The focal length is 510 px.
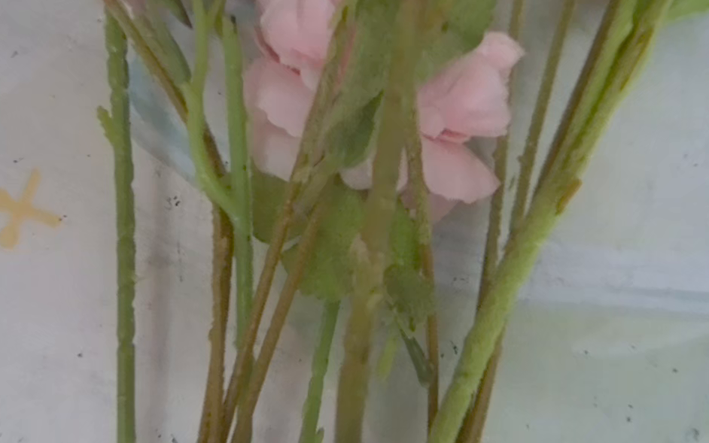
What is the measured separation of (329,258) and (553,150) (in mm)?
69

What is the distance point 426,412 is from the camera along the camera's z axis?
14.8 centimetres

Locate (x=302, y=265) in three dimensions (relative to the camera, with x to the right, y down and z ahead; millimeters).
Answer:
(-13, 10, 122)

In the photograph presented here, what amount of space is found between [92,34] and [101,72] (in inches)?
0.49

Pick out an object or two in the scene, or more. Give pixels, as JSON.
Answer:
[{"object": "flowers", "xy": [354, 341]}]

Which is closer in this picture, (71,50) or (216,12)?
(216,12)

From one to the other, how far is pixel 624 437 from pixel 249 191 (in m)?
0.13

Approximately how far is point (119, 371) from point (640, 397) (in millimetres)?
153

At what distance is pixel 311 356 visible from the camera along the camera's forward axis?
0.491ft

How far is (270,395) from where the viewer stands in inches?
5.84

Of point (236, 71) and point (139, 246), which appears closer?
point (236, 71)

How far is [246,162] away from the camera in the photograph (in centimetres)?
12.2

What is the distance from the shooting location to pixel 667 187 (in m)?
0.16

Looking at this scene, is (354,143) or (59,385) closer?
(354,143)

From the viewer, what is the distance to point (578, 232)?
0.510 ft

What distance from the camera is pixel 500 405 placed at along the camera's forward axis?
0.488ft

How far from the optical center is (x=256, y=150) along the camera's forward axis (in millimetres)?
124

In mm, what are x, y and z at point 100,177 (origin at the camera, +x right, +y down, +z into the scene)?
(-79, -13, 157)
